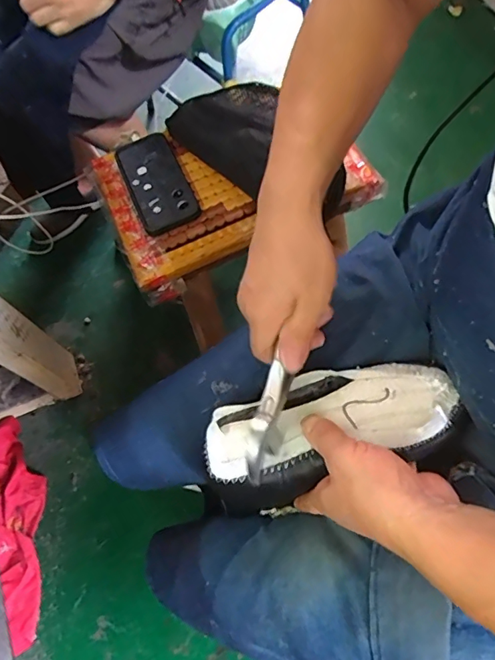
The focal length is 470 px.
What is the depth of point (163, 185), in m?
0.658
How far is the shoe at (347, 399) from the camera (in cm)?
37.0
